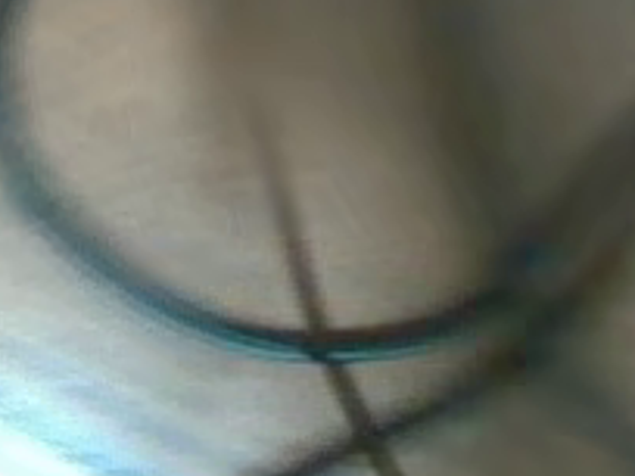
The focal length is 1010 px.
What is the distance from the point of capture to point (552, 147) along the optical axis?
0.725 ft

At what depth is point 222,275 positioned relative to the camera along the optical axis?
21.6 cm

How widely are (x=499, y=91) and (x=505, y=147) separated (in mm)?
12

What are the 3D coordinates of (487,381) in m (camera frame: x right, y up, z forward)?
(0.038, -0.032, 0.223)

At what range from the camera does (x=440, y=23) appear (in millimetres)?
217

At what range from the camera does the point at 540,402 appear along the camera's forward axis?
0.225 meters

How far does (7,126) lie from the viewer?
210 millimetres

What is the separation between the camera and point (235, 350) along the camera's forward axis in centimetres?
21.8

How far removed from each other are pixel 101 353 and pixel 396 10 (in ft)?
0.311

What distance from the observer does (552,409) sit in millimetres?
225

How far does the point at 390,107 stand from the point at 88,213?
0.218 ft

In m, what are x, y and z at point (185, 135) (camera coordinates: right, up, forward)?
(-0.027, 0.021, 0.214)

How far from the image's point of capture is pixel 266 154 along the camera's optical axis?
0.215 metres

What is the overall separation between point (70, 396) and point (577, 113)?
124 millimetres

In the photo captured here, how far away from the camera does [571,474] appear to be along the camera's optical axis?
0.744ft

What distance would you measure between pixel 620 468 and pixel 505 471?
27mm

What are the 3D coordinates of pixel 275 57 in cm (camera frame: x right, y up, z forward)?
(-0.8, 3.8, 21.4)

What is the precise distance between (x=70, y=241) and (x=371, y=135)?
66mm
